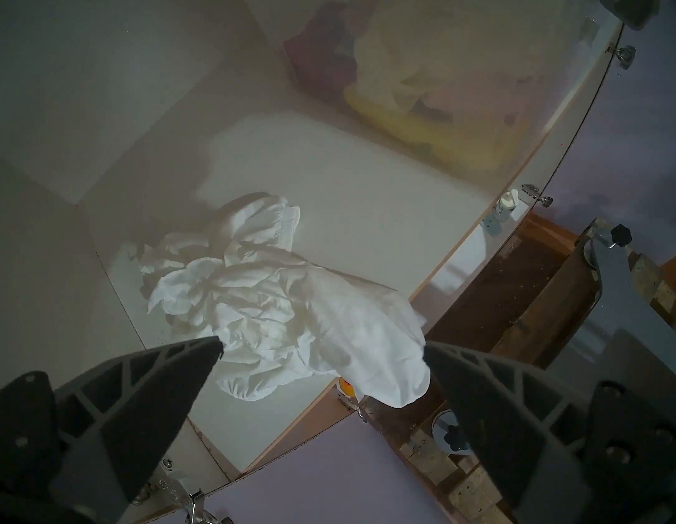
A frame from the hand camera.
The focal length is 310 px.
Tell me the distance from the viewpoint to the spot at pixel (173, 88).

~47.4 centimeters.

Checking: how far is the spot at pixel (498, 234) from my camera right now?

~104.5 centimeters.

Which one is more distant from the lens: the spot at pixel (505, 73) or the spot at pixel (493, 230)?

The spot at pixel (493, 230).

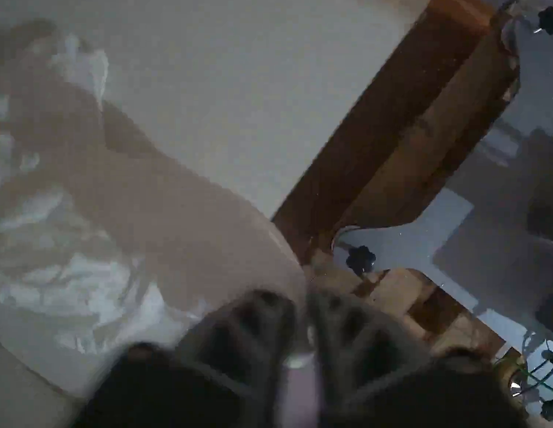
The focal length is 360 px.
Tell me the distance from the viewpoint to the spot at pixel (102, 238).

~19.2 centimeters.

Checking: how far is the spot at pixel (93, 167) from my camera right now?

~20.3 centimeters.

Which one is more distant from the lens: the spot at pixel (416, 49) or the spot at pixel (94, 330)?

The spot at pixel (416, 49).

